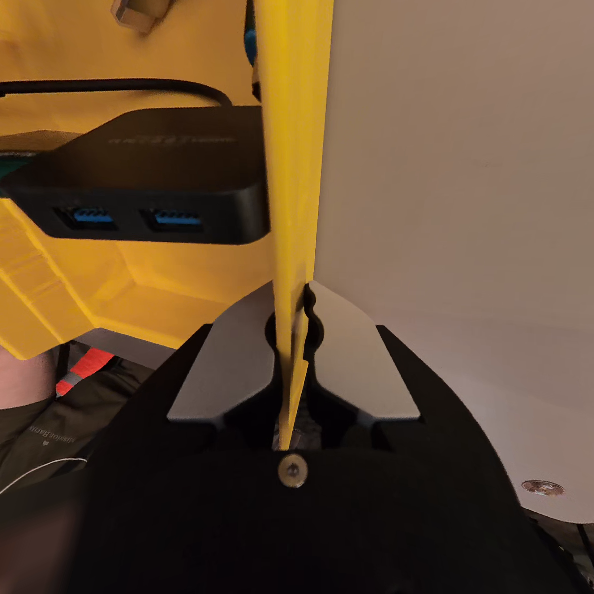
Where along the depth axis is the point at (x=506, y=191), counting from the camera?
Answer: ~12.0 cm.
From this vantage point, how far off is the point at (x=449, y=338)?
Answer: ~18.4 cm.
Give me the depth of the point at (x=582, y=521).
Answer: ~28.4 cm.
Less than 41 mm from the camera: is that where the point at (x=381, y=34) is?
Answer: Nope.
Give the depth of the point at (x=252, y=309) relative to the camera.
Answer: ~10.4 cm.
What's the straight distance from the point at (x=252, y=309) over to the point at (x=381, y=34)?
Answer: ~12.3 cm.
